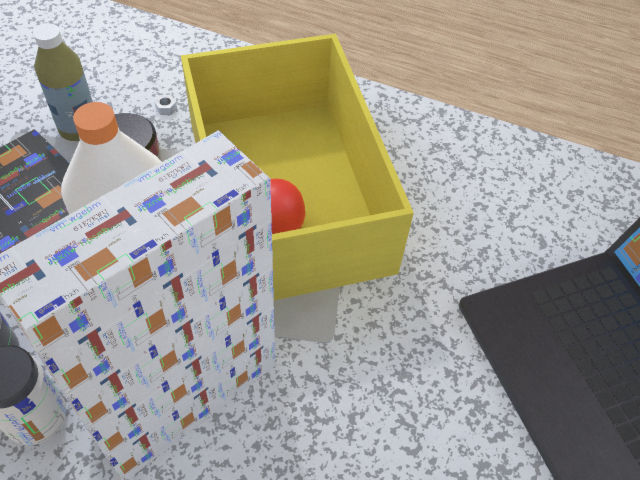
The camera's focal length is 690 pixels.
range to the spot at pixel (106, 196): 47 cm
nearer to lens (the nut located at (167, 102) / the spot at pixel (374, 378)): The spot at pixel (374, 378)
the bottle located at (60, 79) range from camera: 84 cm
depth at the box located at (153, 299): 49 cm
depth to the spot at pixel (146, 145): 88 cm
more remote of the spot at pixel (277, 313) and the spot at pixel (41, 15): The spot at pixel (41, 15)
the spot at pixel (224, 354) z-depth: 63 cm
